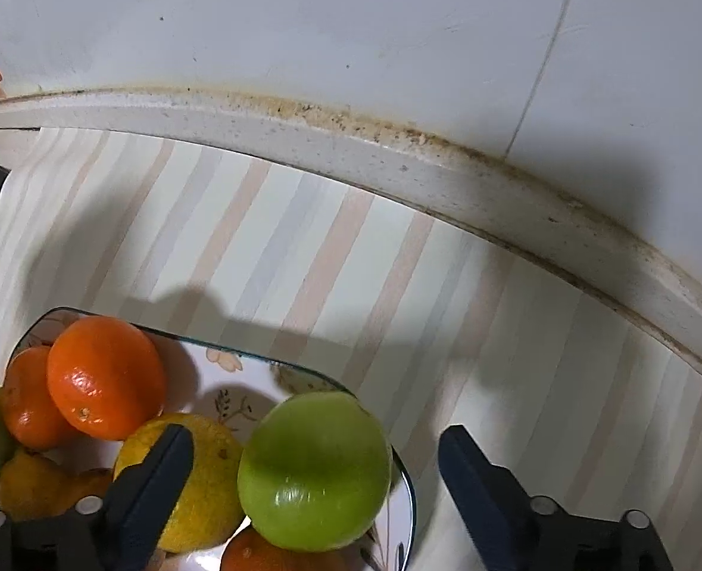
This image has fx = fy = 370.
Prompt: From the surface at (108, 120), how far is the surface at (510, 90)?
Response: About 272 mm

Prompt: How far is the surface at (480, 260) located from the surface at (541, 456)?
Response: About 105 mm

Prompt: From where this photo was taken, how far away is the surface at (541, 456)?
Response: About 154 mm

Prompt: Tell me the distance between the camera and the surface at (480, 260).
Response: About 181 mm

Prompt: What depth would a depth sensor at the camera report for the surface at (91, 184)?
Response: About 226 mm

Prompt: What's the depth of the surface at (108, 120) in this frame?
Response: About 221 mm

